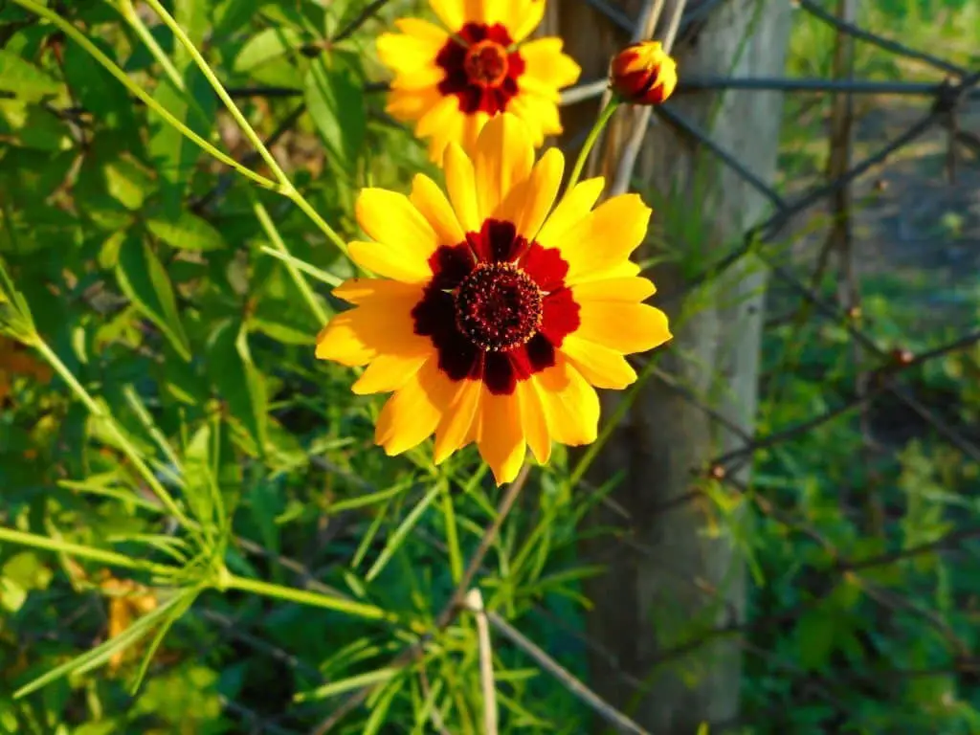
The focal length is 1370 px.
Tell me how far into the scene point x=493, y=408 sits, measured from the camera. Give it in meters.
0.140 meters.
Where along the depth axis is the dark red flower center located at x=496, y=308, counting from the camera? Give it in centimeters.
14.5 centimeters.
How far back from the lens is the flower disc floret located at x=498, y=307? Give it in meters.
0.145 meters.
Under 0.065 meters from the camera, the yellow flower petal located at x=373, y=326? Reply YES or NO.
NO.
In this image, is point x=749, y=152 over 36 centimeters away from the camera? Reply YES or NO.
NO.
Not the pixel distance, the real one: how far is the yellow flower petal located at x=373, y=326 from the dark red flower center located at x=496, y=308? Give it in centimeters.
1.5 centimeters.
